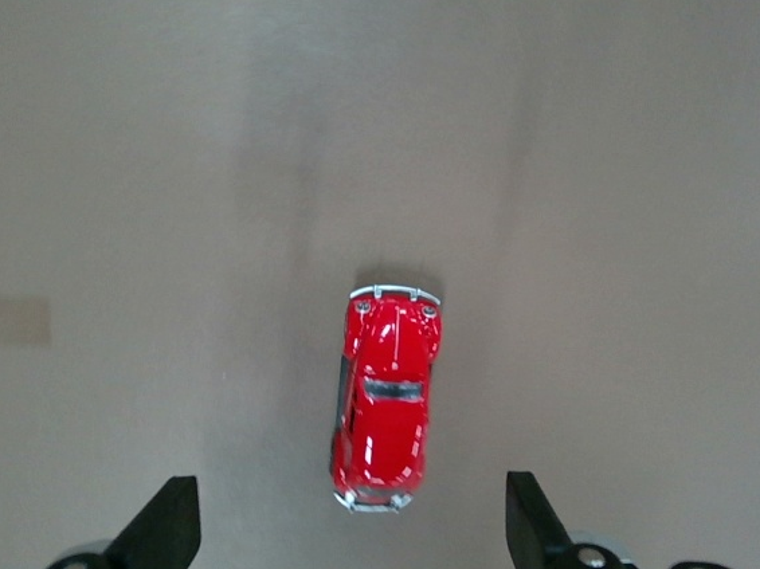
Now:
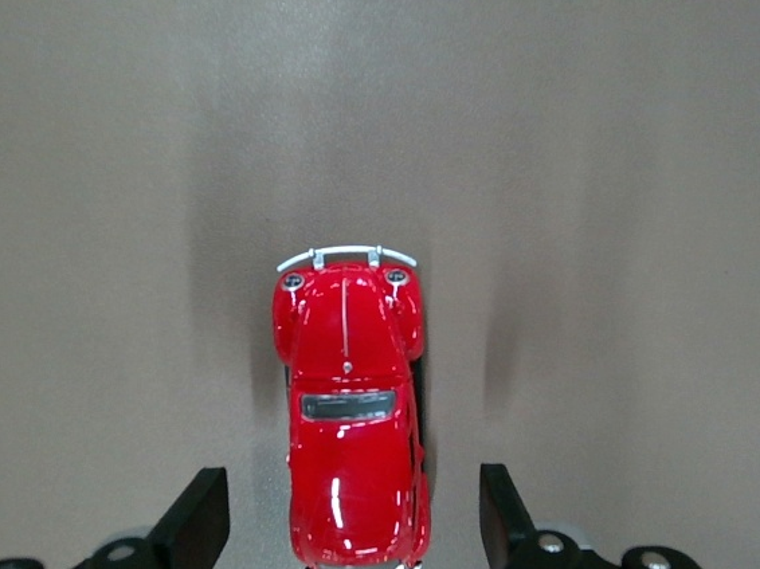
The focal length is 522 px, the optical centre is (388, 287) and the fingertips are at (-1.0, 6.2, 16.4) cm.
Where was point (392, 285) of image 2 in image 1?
[425, 316]
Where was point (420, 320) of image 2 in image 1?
[439, 337]
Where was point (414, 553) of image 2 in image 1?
[413, 487]
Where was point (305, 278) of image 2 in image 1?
[370, 305]
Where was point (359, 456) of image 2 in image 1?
[394, 423]
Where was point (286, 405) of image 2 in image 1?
[336, 379]
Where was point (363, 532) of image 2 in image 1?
[386, 470]
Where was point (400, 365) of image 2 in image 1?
[425, 368]
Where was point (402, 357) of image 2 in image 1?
[426, 363]
